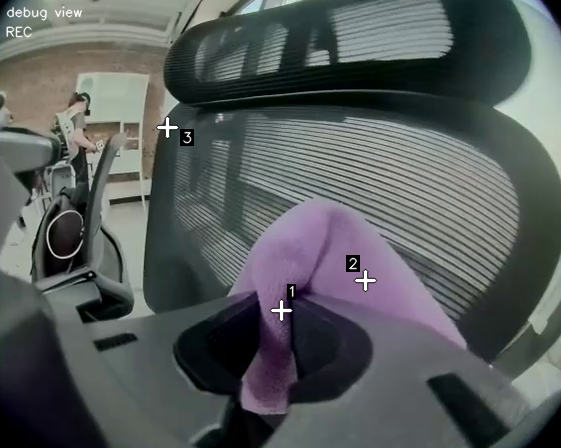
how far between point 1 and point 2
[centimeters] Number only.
6.0
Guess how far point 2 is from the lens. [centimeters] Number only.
9.3
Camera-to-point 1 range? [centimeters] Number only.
9.4
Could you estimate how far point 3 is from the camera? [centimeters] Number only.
21.6
